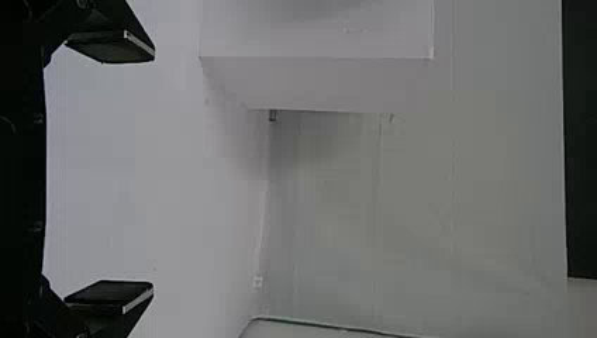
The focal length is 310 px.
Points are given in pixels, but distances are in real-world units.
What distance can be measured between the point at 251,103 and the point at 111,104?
1.431 feet

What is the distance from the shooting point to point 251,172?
2.935 ft

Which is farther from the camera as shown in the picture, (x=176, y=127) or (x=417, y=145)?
(x=417, y=145)

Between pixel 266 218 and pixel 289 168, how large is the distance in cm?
18.9

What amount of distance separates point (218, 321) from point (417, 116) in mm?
860

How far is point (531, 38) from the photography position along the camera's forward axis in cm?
103.1

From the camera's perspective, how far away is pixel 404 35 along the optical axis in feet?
1.60

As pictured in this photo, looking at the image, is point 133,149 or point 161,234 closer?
point 133,149

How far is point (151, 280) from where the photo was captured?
0.44 meters

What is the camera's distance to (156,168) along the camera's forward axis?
43.9cm

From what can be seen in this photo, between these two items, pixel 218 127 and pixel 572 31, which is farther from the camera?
pixel 572 31

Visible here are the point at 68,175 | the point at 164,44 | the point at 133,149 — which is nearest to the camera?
the point at 68,175

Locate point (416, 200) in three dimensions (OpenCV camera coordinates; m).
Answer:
(0.379, 0.094, 0.991)

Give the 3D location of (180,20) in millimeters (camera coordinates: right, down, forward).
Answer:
(-186, -237, 472)

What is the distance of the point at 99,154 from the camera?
333 mm

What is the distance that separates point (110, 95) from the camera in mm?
344

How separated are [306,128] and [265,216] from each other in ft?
1.09

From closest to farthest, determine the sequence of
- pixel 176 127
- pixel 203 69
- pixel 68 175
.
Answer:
pixel 68 175, pixel 176 127, pixel 203 69

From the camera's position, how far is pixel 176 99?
0.48 metres

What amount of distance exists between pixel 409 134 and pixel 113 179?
897 millimetres

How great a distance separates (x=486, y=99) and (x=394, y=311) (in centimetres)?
76.2

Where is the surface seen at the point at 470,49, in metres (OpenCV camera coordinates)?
(0.592, -0.423, 1.043)

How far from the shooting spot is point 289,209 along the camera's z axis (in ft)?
3.39
